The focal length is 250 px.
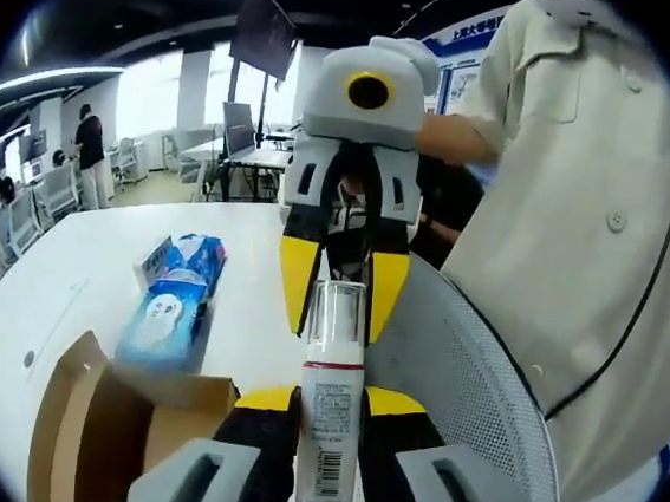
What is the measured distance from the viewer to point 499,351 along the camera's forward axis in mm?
186

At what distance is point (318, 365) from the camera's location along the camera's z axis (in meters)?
0.10

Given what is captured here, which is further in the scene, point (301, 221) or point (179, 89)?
point (179, 89)

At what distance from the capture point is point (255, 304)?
0.40 meters

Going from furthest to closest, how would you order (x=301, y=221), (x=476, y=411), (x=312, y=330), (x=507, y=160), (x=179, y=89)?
(x=179, y=89), (x=507, y=160), (x=476, y=411), (x=301, y=221), (x=312, y=330)

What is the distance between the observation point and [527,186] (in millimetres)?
191

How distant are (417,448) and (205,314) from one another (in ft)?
1.27

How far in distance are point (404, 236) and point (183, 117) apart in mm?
4871

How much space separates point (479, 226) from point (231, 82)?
1102 mm

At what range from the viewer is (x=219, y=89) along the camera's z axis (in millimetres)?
3328

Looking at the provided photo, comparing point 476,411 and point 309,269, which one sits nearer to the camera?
point 309,269

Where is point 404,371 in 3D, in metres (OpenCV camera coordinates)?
(0.086, 0.145, 0.269)

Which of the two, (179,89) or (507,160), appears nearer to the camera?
(507,160)

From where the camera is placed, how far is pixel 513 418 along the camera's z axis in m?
0.13

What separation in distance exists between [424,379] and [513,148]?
28.8cm

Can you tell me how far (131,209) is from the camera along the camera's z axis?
67.1cm

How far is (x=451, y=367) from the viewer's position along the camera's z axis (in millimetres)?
221

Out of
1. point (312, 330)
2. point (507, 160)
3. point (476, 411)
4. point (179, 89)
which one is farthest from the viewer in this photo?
point (179, 89)

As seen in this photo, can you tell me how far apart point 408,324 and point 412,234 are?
189mm

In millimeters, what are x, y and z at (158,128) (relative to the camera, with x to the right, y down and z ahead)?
(-3151, -2322, 3272)

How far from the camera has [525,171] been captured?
195 millimetres

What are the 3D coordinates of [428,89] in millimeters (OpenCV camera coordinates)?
(59, -105, 127)

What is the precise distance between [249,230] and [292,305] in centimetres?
54.7
